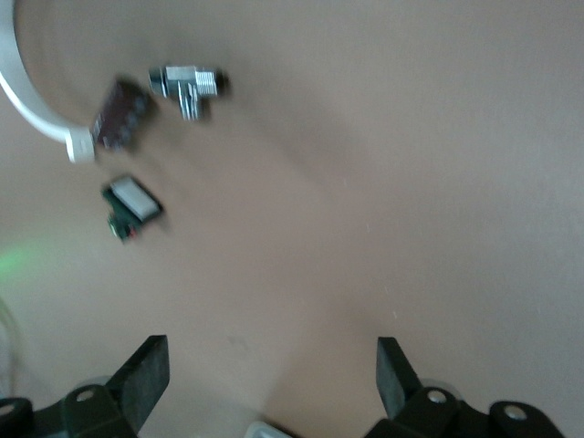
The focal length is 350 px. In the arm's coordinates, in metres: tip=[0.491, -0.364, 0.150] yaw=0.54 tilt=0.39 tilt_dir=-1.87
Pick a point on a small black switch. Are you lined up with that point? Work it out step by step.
Small black switch: pixel (133, 203)
Going straight down, the gripper lands at: (335, 235)
Offset right in the image: about -0.188 m
Offset up in the image: about 0.022 m
Image right, in the arm's axes = (cos(yaw), sin(yaw)) = (cos(0.54), sin(0.54)) = (0.858, 0.514)
Image up, in the arm's axes = (-sin(yaw), cos(yaw)) = (-0.514, 0.858)
Move = offset right * image right + offset up * image up = -0.188 * (0.858, 0.514) + 0.022 * (-0.514, 0.858) = (-0.173, -0.078) m
New position = tip + move = (0.491, -0.364) + (-0.173, -0.078) = (0.318, -0.442) m
Distance to move = sqrt((-0.173)^2 + (-0.078)^2) = 0.190 m
Lined up (within 0.02 m)? 0.190 >= 0.02, so no
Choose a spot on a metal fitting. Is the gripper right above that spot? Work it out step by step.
Metal fitting: pixel (188, 84)
Going straight down, the gripper lands at: (335, 235)
Offset right in the image: about -0.114 m
Offset up in the image: about 0.124 m
Image right, in the arm's axes = (cos(yaw), sin(yaw)) = (cos(0.54), sin(0.54)) = (0.858, 0.514)
Image up, in the arm's axes = (-sin(yaw), cos(yaw)) = (-0.514, 0.858)
Move = offset right * image right + offset up * image up = -0.114 * (0.858, 0.514) + 0.124 * (-0.514, 0.858) = (-0.162, 0.048) m
New position = tip + move = (0.491, -0.364) + (-0.162, 0.048) = (0.329, -0.316) m
Distance to move = sqrt((-0.162)^2 + 0.048^2) = 0.169 m
Lined up (within 0.02 m)? 0.169 >= 0.02, so no
